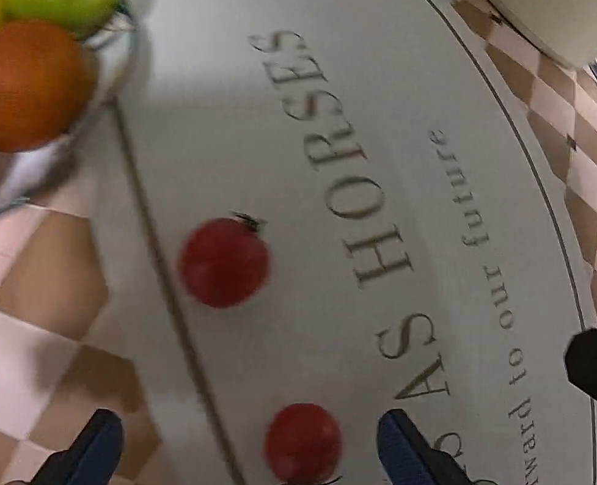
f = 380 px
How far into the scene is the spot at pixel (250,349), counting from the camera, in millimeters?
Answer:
Close to 139 millimetres.
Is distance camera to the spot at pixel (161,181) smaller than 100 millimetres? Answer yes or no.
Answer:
no
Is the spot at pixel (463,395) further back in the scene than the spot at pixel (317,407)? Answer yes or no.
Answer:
yes
